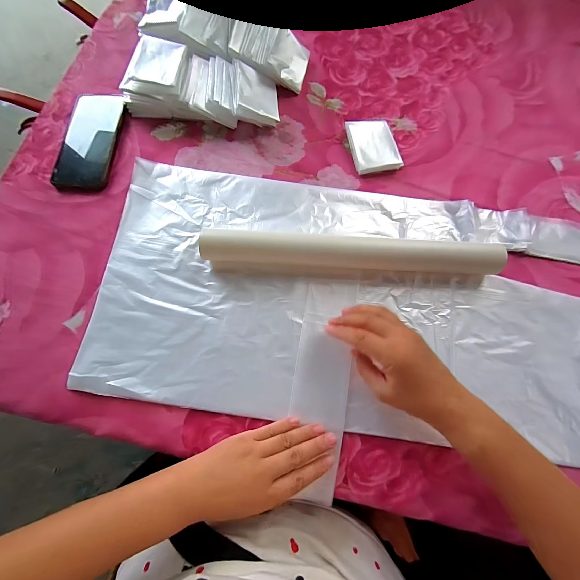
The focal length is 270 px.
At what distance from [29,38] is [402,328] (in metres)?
2.042

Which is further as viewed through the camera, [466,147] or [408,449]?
[466,147]

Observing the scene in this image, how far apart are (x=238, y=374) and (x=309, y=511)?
0.554 feet

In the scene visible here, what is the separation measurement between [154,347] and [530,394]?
0.438m

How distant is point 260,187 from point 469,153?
1.041ft

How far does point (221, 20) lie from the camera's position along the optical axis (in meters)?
0.396

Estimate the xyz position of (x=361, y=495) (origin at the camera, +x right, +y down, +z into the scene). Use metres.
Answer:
(0.077, 0.218, 0.283)

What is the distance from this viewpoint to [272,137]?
15.51 inches

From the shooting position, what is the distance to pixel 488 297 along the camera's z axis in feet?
1.089

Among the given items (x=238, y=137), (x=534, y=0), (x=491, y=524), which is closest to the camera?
(x=491, y=524)

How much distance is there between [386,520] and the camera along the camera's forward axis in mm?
337

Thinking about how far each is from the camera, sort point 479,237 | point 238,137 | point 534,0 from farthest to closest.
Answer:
point 534,0
point 238,137
point 479,237

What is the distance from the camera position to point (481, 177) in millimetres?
386

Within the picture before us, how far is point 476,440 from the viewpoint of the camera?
0.218 meters

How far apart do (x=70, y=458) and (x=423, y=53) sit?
1.271 m

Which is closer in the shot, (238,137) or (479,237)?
(479,237)

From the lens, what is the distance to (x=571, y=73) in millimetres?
433

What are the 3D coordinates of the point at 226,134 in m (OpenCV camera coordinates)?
(-0.093, -0.230, 0.393)

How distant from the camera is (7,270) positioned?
337 millimetres

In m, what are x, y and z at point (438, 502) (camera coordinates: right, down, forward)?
(0.155, 0.223, 0.278)

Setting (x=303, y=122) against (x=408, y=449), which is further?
(x=303, y=122)

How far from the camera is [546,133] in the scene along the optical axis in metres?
0.400

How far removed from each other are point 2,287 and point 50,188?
145 mm
